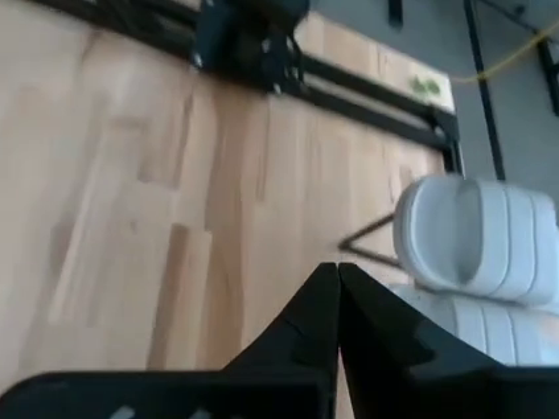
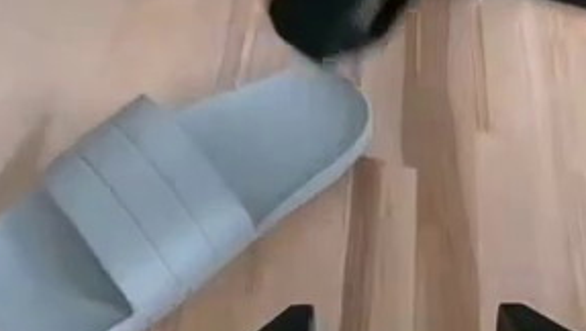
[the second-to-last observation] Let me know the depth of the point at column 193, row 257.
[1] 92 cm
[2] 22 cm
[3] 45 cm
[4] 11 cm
3
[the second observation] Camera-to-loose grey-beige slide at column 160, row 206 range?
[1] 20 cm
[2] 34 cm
2
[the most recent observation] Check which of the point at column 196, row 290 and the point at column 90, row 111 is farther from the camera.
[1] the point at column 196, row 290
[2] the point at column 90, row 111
2
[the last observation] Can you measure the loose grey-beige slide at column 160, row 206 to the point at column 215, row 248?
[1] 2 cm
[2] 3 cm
2
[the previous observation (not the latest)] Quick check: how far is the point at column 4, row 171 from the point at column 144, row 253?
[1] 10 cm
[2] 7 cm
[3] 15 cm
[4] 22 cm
3
